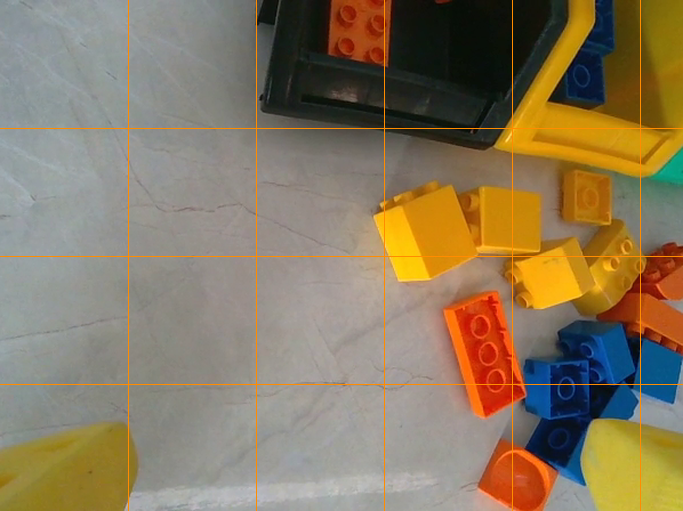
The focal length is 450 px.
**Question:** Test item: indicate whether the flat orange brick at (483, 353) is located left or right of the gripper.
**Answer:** right

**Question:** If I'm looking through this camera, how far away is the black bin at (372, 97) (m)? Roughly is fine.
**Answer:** ~0.20 m

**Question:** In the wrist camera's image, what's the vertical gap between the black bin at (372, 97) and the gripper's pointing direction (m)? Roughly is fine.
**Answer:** 0.06 m up

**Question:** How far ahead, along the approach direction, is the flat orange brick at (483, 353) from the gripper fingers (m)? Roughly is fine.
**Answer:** ~0.14 m

